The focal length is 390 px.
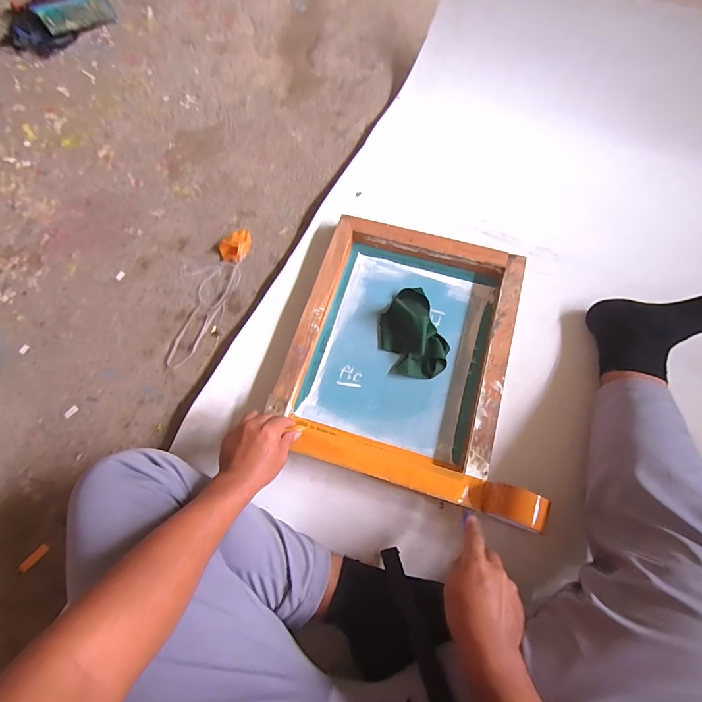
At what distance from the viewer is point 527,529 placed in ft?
1.800

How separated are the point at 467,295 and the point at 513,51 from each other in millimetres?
618

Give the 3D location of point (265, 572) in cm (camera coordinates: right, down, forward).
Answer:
(-11.5, 29.8, 52.2)

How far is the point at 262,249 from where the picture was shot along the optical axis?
2.676 ft

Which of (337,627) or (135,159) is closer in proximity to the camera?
(337,627)

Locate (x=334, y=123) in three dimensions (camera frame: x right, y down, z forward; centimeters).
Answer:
(-4.0, -54.2, 92.4)

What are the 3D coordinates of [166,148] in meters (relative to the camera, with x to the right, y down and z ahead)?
(-0.426, -0.468, 0.896)

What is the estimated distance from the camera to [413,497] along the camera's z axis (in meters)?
0.629

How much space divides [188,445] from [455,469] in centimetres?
44.6

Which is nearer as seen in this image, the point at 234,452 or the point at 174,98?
the point at 234,452

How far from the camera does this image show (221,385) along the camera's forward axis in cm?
69.6

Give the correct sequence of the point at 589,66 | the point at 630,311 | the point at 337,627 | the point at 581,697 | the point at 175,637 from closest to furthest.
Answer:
the point at 581,697
the point at 175,637
the point at 337,627
the point at 630,311
the point at 589,66

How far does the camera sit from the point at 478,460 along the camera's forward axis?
0.608m

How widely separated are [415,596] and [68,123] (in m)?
1.228

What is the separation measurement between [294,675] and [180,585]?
174 mm

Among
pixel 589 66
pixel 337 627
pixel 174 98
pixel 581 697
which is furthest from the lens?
pixel 174 98

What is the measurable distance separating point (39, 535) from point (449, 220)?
949mm

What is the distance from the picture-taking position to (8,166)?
2.892ft

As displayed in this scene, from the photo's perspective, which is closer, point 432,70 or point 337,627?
point 337,627

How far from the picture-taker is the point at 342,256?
0.749 metres

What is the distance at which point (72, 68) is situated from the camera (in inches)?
38.57

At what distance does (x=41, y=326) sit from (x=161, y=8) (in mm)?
958

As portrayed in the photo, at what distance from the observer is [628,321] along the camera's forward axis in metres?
0.685
